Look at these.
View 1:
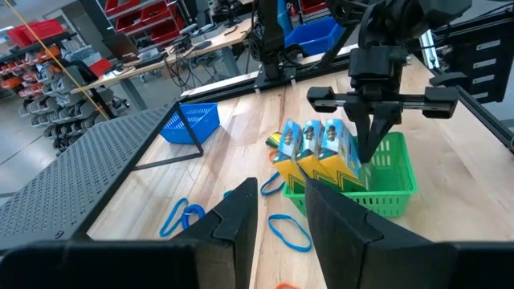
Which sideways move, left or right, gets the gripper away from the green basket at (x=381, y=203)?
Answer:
left
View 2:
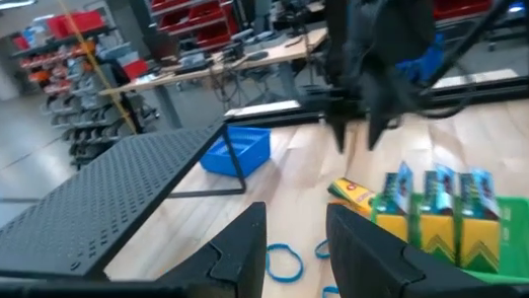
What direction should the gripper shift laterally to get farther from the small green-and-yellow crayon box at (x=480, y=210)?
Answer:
left
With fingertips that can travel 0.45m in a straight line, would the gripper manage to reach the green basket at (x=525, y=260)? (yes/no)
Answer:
Yes
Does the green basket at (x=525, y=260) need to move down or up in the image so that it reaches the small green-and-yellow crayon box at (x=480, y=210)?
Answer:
up
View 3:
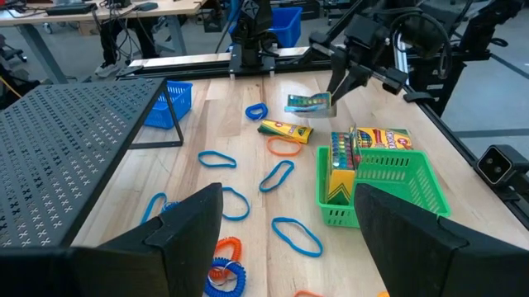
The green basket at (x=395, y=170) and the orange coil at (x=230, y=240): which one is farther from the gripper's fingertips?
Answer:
green basket
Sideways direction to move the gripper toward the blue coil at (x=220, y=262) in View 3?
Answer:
left
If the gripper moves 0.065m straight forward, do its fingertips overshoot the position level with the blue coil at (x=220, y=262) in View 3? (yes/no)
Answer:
No
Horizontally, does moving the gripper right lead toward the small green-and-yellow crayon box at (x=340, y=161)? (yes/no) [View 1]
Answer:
Yes
